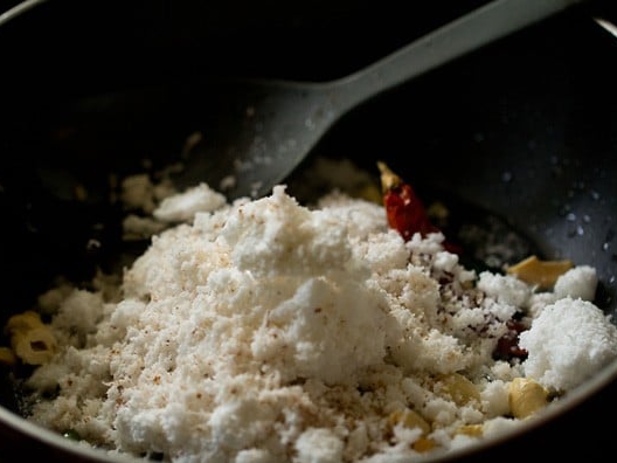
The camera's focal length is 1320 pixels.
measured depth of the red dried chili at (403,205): 39 cm
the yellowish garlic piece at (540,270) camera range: 38 cm
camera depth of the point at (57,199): 41 cm
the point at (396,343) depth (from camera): 34 cm
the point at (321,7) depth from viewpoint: 43 cm
